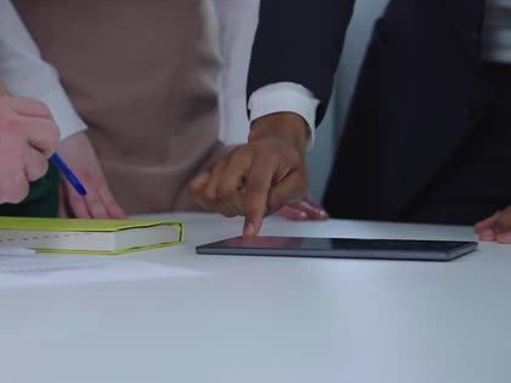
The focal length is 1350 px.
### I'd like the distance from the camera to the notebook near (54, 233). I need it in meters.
1.15

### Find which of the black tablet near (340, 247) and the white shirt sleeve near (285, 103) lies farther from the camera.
white shirt sleeve

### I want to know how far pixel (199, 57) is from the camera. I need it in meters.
1.81

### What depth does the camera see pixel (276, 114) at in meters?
1.44

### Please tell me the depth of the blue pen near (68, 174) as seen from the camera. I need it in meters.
1.28

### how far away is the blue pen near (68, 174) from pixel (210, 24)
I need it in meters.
0.60

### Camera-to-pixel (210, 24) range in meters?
1.82

